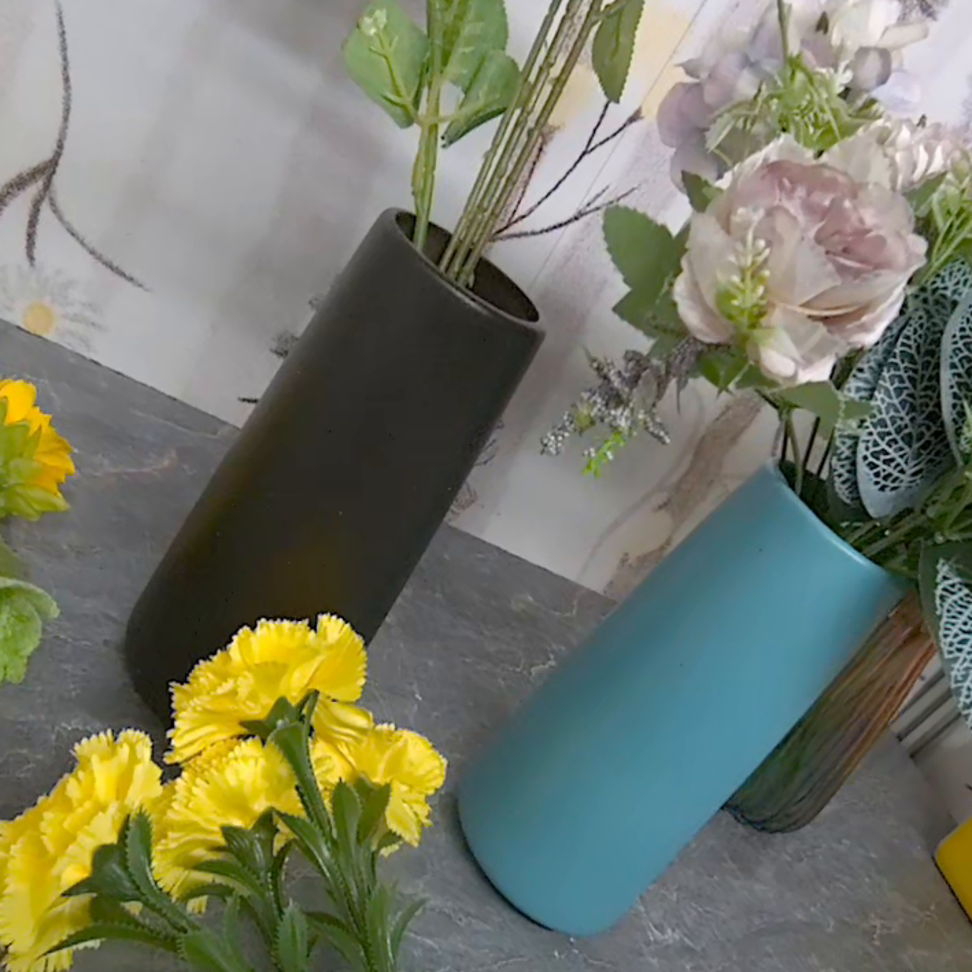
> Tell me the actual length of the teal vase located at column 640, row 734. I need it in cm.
~19.9 centimeters
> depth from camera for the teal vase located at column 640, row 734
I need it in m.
~0.374 meters
